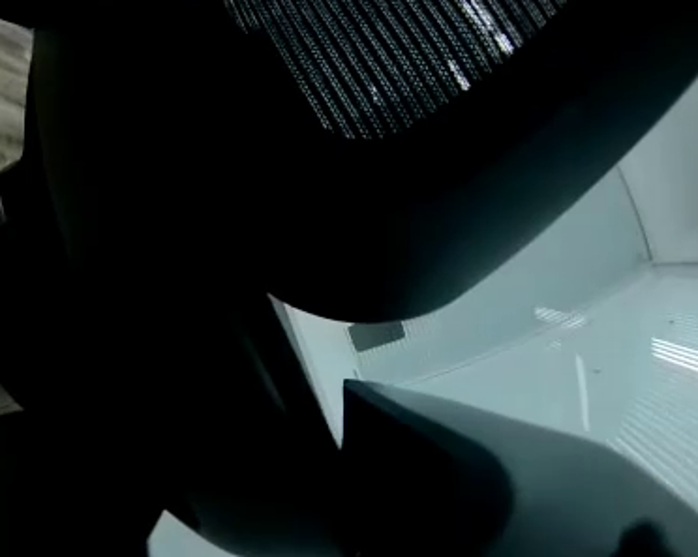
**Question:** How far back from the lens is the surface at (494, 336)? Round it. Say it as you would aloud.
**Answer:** One hundred thirty-five centimetres

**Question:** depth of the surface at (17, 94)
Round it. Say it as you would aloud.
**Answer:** Fifty-one centimetres

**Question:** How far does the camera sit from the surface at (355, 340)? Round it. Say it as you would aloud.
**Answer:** One hundred thirty-nine centimetres

